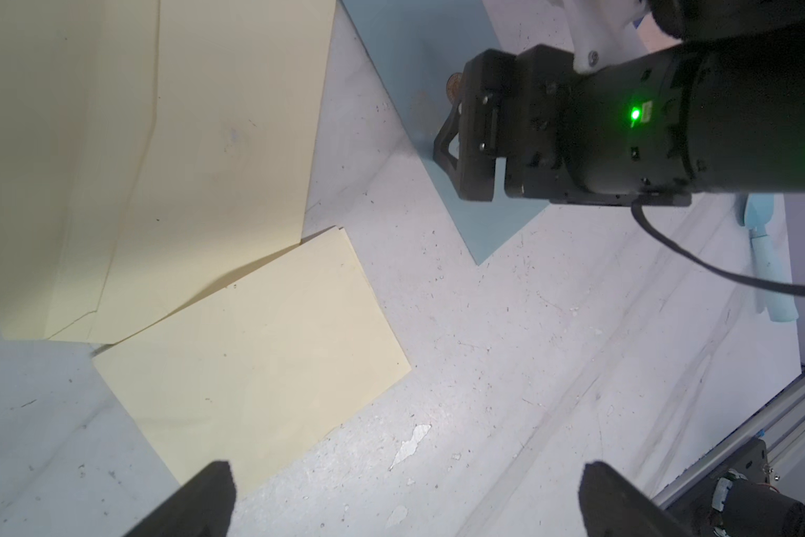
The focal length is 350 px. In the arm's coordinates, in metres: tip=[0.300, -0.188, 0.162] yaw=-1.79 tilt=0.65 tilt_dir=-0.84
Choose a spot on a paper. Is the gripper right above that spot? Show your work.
Paper: at (243, 376)
Going straight down, the gripper lands at: (320, 376)
Offset right in the image ~ -0.044 m
Offset up in the image ~ 0.005 m
Image right, in the arm's axes = (cos(yaw), sin(yaw)) = (cos(-1.79), sin(-1.79)) = (-0.217, -0.976)
Image up, in the arm's axes = (-sin(yaw), cos(yaw)) = (0.976, -0.217)
Move = offset right * image right + offset up * image up = -0.044 * (-0.217, -0.976) + 0.005 * (0.976, -0.217) = (0.014, 0.042) m
Goal = tip + move = (0.300, -0.188) + (0.014, 0.042) = (0.314, -0.146) m
Length of the move = sqrt(0.014**2 + 0.042**2) = 0.044 m
Lined up (within 0.02 m)? 0.044 >= 0.02, so no
